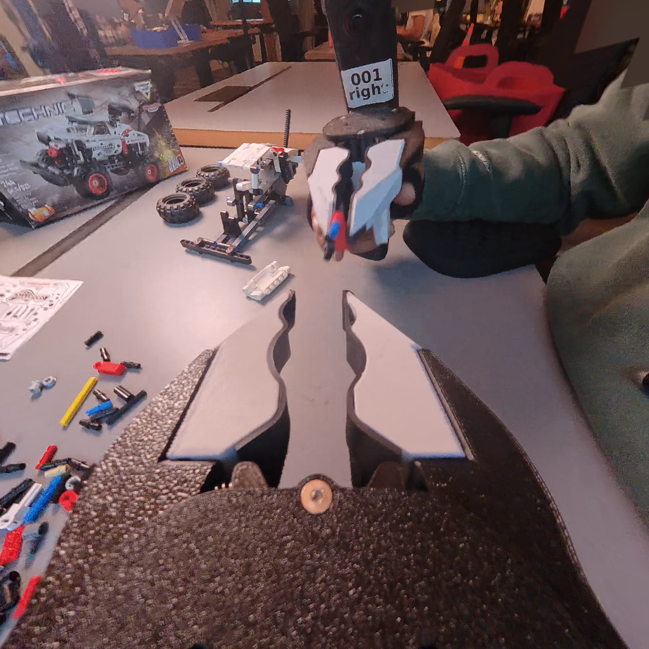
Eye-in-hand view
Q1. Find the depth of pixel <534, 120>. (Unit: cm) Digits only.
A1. 76

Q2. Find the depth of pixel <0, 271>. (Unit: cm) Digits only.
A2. 33

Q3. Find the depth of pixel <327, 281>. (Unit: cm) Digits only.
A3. 31

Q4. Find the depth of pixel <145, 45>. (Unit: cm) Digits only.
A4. 224

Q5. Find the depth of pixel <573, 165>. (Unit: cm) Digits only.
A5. 30

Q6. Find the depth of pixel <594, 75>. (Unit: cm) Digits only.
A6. 69

